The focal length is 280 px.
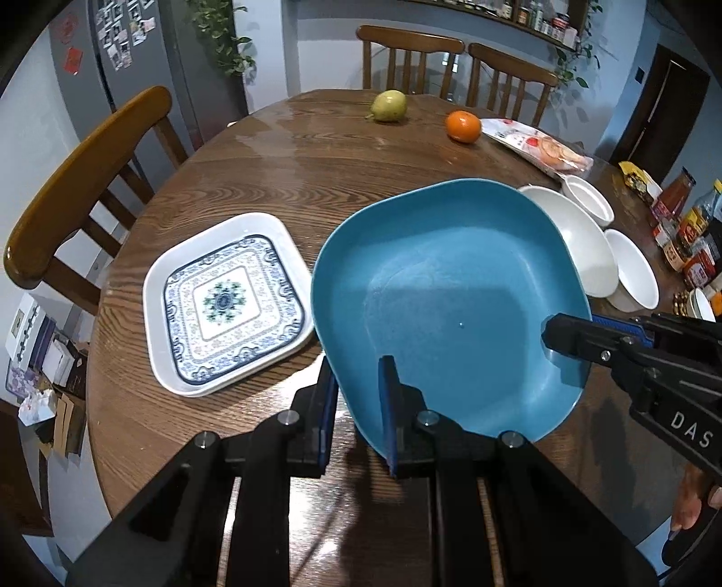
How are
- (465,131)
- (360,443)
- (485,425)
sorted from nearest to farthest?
(485,425) → (360,443) → (465,131)

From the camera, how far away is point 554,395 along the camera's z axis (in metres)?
0.110

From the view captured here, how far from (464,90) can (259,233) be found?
135.4cm

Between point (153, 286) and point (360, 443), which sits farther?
point (153, 286)

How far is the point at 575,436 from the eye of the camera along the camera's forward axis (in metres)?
0.168

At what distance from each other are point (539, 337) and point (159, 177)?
150.2 cm

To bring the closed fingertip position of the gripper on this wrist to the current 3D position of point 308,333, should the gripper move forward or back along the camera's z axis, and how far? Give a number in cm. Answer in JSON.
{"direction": "forward", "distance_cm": 5.9}

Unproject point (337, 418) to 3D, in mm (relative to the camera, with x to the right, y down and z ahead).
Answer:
(-18, 86, 181)

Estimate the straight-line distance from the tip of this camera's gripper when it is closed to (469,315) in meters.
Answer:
0.059

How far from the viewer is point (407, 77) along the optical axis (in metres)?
0.891

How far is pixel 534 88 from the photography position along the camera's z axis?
883mm

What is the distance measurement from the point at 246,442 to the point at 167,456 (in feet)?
0.536

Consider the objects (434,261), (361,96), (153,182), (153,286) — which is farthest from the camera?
(153,182)

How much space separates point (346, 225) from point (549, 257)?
0.107 metres

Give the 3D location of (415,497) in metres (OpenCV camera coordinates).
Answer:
(0.036, 0.139, 0.151)

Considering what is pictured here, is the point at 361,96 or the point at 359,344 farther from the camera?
the point at 361,96

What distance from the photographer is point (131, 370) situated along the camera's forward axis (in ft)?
0.594

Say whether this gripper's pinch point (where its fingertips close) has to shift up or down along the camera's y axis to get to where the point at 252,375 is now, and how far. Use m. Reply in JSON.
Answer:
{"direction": "down", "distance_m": 0.026}

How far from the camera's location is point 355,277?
0.443 feet

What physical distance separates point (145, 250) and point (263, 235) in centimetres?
16.4

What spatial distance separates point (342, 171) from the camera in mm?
322

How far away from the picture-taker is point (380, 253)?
13.9 cm

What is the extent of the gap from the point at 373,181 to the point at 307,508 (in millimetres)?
332

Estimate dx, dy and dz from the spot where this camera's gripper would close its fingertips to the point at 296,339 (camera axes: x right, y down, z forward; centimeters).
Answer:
(-4.9, -0.2, 6.8)

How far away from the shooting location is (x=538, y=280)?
0.129 metres

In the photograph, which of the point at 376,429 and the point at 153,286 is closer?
the point at 376,429

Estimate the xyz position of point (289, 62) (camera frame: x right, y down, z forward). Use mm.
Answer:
(-344, -1102, 928)
